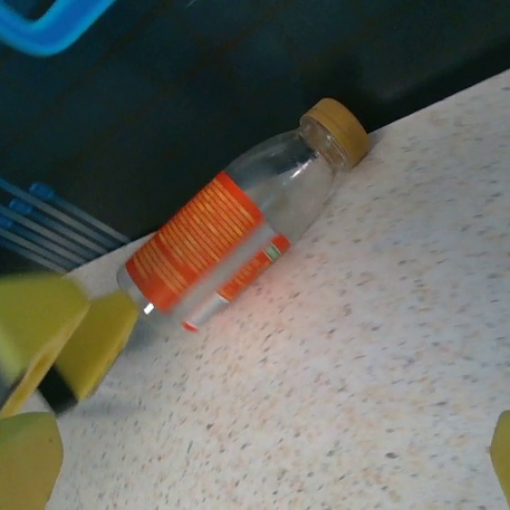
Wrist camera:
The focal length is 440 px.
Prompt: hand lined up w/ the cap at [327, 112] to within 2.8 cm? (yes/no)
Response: No

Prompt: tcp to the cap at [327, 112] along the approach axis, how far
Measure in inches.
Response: 7.2 in

